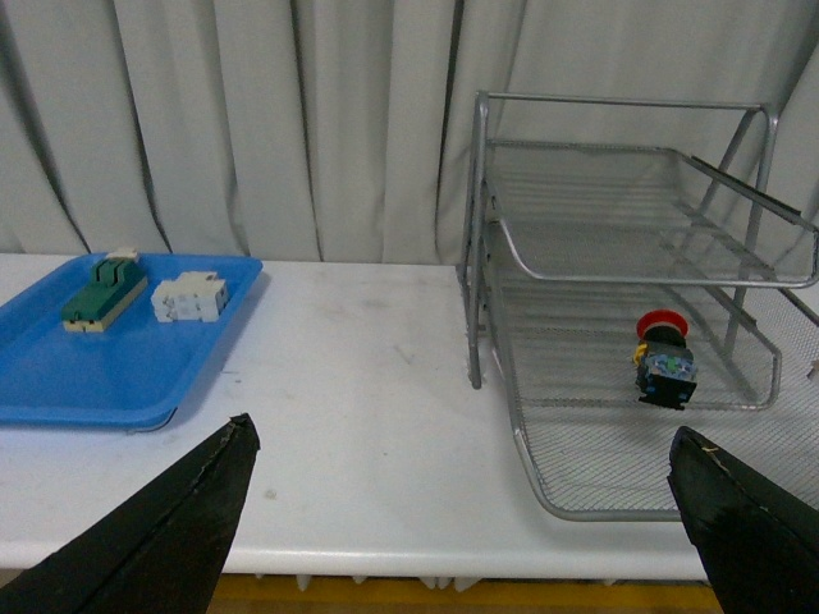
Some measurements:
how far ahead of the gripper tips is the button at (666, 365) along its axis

0.220 m

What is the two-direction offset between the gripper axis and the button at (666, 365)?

Right 0.176 m, down 0.144 m

